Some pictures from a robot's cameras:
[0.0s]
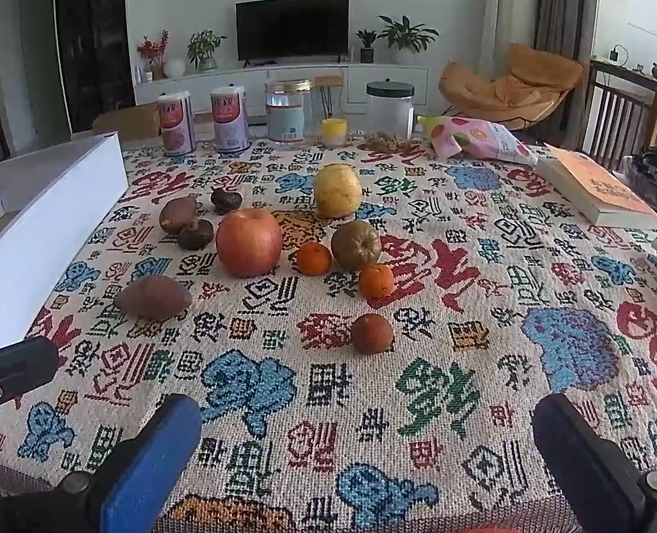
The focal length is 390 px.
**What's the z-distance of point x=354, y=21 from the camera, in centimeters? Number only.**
256.0

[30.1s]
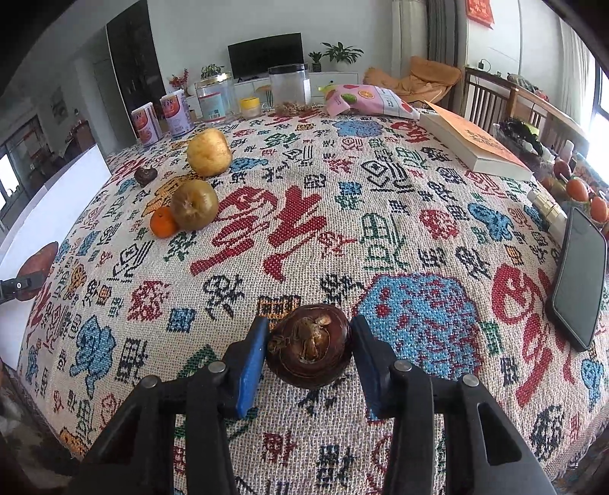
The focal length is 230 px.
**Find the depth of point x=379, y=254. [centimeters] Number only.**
17.3

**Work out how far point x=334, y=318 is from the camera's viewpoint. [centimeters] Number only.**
10.7

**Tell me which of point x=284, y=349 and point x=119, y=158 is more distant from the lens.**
point x=119, y=158

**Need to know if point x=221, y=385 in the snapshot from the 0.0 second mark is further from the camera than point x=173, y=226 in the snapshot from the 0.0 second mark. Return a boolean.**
False

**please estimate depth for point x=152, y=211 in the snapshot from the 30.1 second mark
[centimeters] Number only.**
24.7

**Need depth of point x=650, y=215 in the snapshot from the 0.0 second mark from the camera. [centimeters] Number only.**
43.9

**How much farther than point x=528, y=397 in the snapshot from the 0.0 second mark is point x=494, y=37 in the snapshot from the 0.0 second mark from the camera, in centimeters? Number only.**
207.6

